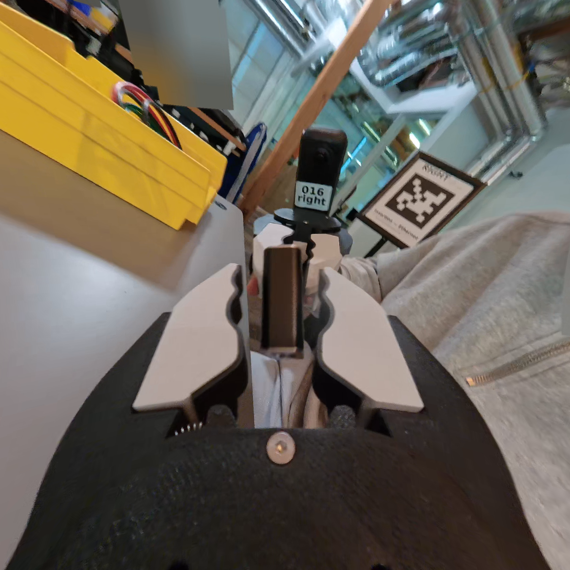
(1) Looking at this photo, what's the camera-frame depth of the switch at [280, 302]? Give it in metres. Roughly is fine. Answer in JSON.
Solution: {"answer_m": 0.13}
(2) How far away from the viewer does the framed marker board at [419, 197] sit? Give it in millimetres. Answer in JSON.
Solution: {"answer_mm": 791}
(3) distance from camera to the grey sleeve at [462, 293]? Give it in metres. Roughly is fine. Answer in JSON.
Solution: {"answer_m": 0.29}
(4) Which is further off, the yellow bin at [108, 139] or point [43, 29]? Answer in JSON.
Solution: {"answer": "point [43, 29]"}
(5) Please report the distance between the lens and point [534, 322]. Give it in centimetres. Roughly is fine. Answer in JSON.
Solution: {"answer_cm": 23}
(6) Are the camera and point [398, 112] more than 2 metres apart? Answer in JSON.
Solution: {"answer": true}
